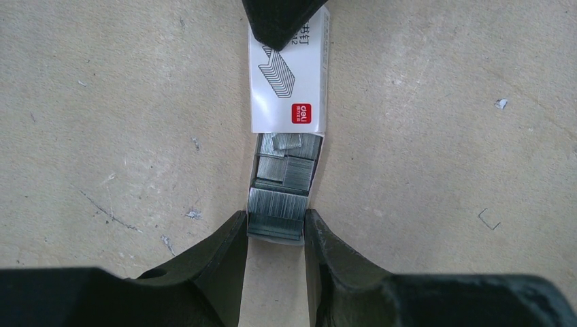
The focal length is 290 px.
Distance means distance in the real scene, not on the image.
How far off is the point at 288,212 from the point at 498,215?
11.6 cm

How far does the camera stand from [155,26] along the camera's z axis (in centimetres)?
13.1

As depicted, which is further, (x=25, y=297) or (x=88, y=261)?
(x=88, y=261)

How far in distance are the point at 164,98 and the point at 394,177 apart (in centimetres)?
12.0

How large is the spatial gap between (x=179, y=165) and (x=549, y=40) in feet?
0.622

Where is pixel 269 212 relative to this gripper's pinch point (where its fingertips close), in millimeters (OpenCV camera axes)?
(-3, -3, -11)

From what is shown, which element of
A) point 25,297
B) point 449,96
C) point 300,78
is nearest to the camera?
point 25,297

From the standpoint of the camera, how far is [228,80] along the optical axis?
5.41 inches

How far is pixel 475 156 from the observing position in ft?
0.492

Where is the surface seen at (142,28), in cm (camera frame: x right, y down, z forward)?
(-6.8, -6.2, 13.1)

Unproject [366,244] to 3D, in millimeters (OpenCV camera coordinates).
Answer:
(39, 42, 157)

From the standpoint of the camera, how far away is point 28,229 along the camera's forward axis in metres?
0.148

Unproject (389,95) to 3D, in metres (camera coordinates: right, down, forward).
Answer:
(0.047, -0.034, 0.142)

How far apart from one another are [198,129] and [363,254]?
108mm

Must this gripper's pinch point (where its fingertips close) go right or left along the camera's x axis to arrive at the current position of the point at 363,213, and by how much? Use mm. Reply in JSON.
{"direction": "right", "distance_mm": 45}

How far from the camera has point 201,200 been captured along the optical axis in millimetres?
148

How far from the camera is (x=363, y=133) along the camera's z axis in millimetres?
145

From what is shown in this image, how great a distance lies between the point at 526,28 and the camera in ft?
0.454

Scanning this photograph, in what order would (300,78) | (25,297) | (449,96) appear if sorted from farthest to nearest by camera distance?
(449,96) > (300,78) > (25,297)

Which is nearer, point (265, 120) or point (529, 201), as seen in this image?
point (265, 120)

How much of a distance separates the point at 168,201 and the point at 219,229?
0.167 ft

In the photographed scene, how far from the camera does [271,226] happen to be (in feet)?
0.454

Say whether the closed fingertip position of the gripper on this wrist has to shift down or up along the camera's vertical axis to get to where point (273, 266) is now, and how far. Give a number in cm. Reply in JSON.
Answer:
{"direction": "down", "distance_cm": 2.9}

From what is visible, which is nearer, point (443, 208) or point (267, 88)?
point (267, 88)

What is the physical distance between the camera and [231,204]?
0.149 metres

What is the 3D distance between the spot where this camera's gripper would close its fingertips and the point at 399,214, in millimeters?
64
